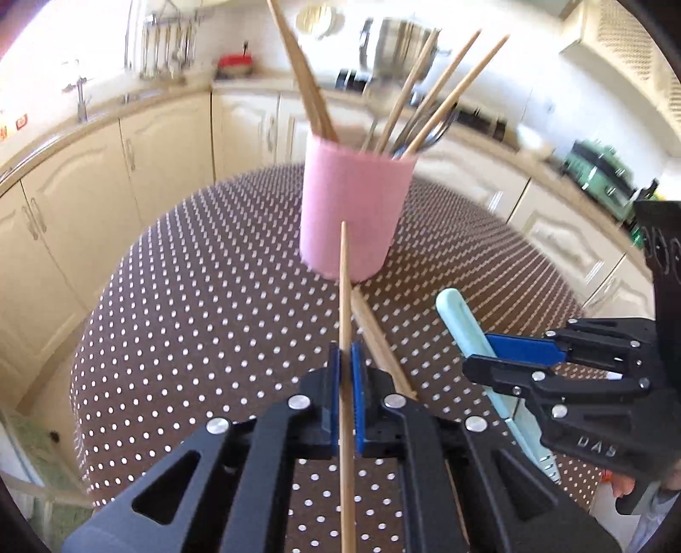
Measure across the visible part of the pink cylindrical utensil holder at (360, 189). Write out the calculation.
Real size ≈ 7.4 cm
Edge pixels: (302, 202), (396, 224)
Size in the image = sqrt((396 - 302)^2 + (224 - 202)^2) = 97 px
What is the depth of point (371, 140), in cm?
17.2
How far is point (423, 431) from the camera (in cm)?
6.4
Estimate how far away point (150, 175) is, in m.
0.77
